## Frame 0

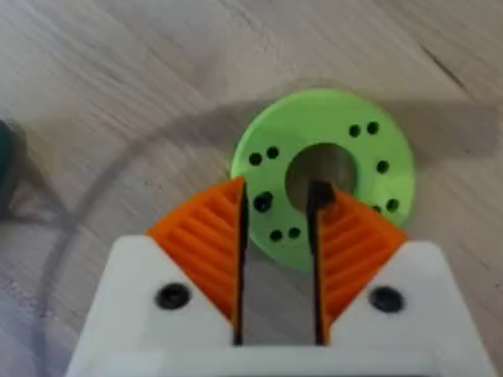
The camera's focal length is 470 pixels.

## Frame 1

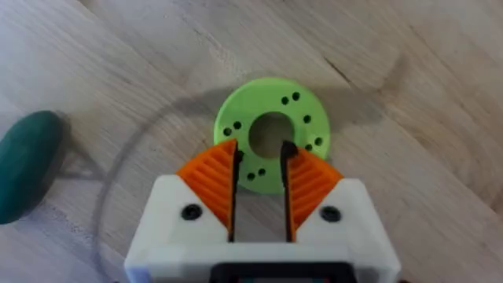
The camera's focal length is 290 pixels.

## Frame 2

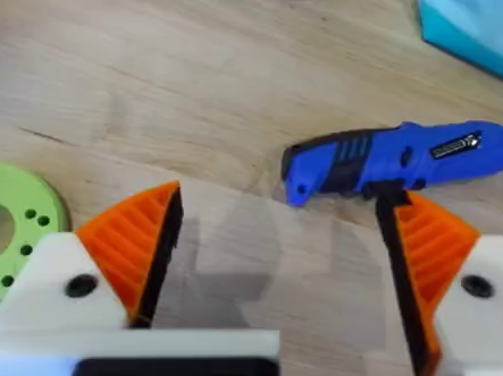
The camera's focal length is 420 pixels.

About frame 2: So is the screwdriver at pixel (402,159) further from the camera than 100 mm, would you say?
yep

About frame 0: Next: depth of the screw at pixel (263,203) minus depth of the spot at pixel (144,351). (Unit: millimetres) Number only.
87

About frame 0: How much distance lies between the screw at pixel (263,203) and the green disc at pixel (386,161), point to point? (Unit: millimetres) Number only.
57

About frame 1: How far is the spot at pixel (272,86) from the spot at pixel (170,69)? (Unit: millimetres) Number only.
80

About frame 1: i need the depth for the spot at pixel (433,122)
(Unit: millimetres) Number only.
242

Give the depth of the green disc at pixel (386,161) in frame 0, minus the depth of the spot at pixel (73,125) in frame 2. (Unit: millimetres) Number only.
-94

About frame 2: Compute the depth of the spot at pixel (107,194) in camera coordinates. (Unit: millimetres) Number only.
287

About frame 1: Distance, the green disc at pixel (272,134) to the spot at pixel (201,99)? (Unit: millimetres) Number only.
62

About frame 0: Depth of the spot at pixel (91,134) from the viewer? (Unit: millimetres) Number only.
237

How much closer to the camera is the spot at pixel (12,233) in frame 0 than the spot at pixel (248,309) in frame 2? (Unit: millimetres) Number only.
41

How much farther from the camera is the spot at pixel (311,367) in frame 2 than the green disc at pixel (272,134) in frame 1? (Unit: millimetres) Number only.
53

